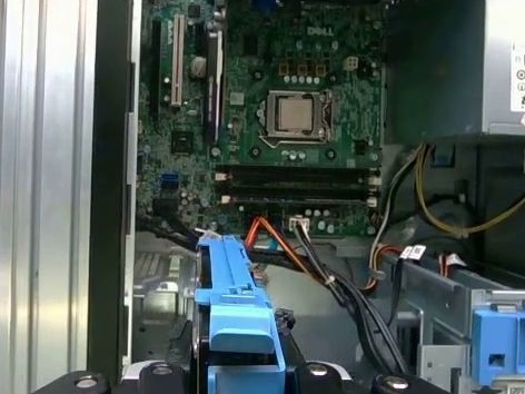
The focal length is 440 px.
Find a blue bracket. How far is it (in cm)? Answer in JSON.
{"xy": [245, 392], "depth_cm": 11.8}
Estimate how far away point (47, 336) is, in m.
0.437
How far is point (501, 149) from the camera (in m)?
0.418
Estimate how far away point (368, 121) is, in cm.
43.5
